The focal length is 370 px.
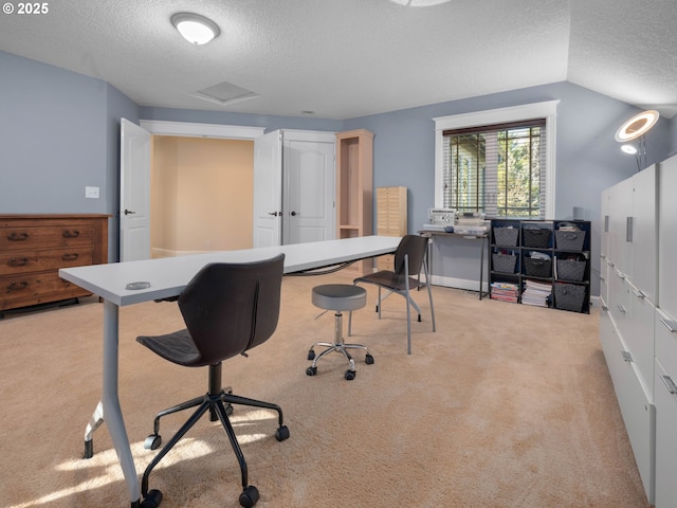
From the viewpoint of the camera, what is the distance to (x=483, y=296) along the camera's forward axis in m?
4.50

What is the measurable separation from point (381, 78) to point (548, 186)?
2.31 meters

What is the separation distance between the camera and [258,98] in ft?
16.7

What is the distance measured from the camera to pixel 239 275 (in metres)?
1.23

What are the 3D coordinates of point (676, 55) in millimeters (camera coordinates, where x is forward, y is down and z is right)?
(2689, -1449, 2469)

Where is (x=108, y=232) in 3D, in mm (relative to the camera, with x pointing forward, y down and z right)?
(4219, -248, -2636)

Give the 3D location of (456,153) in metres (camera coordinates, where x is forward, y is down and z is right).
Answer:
(5.00, -1.36, 1.60)

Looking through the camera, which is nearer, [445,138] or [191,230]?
[445,138]

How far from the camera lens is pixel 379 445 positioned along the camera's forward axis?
5.20 ft

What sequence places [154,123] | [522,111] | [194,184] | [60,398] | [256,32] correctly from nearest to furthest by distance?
1. [60,398]
2. [256,32]
3. [522,111]
4. [154,123]
5. [194,184]

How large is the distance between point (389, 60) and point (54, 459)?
398cm

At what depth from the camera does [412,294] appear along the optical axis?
456cm

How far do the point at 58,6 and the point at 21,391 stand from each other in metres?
2.85

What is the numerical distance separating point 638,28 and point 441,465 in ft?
10.2

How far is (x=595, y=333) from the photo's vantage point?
312 cm

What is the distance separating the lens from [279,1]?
8.98 feet

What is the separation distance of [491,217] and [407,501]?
13.3ft

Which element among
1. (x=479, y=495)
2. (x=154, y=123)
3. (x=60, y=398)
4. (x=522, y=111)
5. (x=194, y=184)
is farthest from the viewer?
(x=194, y=184)

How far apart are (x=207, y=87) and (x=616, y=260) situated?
464 centimetres

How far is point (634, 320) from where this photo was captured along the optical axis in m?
1.54

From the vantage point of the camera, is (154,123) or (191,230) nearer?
(154,123)

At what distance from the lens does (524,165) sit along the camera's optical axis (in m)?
4.48
